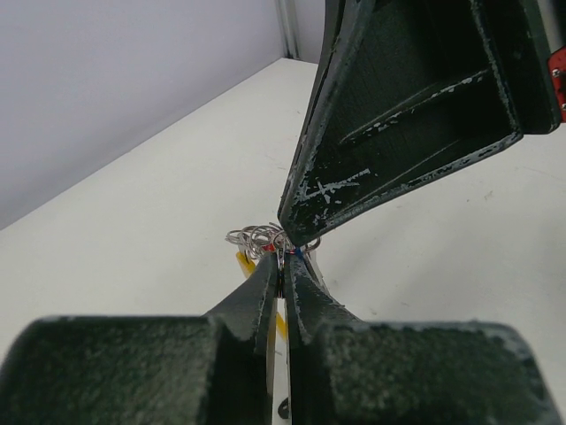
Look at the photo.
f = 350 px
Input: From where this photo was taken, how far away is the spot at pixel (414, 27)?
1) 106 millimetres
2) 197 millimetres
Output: 1)
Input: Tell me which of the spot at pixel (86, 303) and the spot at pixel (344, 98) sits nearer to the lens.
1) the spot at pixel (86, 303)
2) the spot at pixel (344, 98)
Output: 2)
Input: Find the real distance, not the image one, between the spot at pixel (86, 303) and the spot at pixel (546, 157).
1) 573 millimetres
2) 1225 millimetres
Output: 1)
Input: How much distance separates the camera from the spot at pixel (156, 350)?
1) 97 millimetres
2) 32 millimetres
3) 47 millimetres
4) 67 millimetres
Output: 2)
